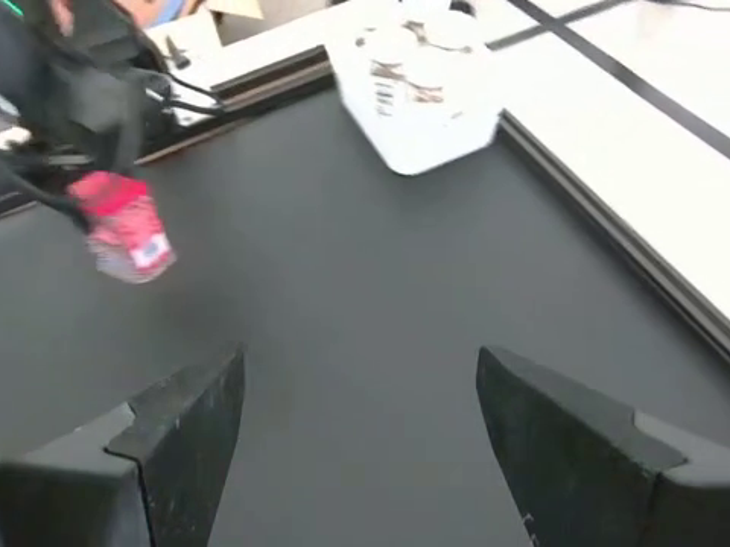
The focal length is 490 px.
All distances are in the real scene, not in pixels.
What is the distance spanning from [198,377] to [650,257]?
0.46m

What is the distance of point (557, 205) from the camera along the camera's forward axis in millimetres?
508

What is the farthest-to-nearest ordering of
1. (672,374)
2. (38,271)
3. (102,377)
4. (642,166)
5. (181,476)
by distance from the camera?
(642,166) → (38,271) → (102,377) → (672,374) → (181,476)

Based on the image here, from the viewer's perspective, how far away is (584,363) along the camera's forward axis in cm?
41.3

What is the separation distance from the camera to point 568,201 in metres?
0.50

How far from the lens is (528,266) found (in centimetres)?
47.1

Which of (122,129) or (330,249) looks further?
(330,249)

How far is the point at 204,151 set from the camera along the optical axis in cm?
61.7

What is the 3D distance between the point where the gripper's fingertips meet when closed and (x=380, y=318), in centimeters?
34.5

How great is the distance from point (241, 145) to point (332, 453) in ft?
1.32

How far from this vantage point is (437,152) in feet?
1.76

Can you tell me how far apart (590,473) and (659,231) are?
0.53 metres

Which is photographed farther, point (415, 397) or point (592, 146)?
point (592, 146)

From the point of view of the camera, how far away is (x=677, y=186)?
567 mm

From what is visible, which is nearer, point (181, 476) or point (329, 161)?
point (181, 476)

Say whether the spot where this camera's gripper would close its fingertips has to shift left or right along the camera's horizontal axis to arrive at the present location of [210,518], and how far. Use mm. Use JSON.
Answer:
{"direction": "left", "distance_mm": 26}

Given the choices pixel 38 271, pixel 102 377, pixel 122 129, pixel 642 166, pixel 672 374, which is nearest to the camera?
pixel 122 129

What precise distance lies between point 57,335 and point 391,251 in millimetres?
352

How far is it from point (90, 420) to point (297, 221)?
0.28 m

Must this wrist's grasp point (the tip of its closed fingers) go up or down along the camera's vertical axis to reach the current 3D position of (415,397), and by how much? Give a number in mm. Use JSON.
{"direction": "down", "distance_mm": 83}

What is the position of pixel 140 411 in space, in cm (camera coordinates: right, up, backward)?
(-3.3, -2.0, -6.9)

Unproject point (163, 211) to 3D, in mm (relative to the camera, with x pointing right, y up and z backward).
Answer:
(-239, 73, -562)

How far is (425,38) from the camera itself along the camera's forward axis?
0.52 metres

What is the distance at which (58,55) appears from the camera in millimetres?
313

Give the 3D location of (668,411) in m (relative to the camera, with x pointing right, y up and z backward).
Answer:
(0.225, -0.103, -0.387)

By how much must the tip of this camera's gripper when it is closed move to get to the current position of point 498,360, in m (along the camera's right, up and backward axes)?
(0.025, 0.002, 0.013)

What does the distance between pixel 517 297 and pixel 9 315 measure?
52.2cm
